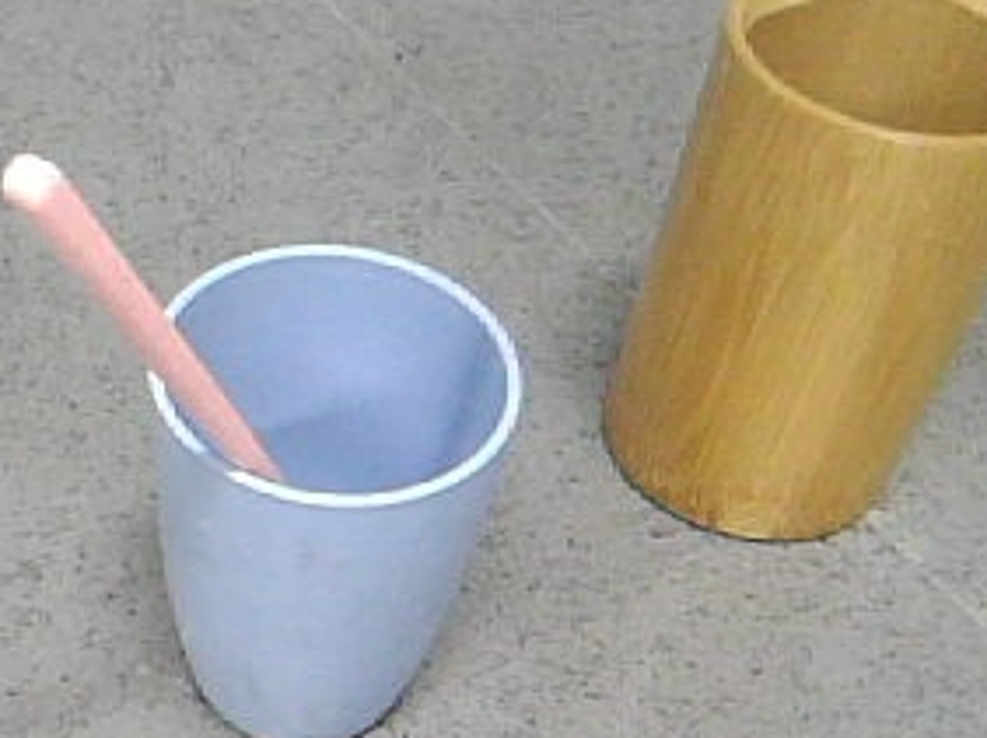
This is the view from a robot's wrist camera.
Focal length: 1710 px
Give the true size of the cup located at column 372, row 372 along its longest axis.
roughly 12 cm

